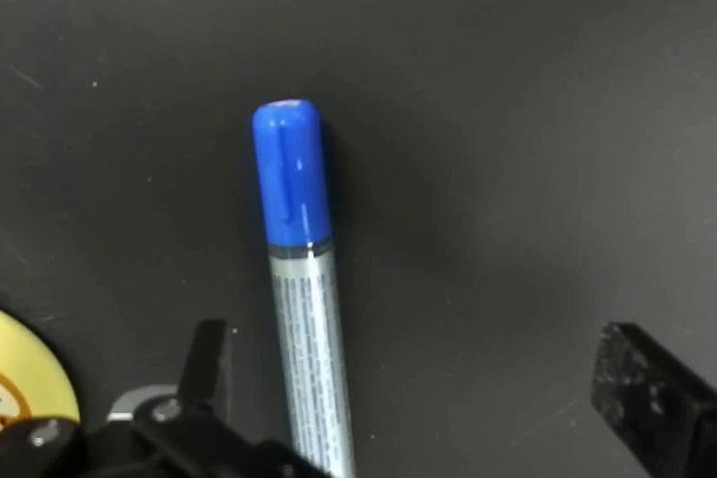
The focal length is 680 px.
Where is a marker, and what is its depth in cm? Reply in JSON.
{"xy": [288, 144], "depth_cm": 16.6}
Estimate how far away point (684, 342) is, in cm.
20.7
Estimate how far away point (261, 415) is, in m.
0.22
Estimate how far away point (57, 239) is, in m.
0.20
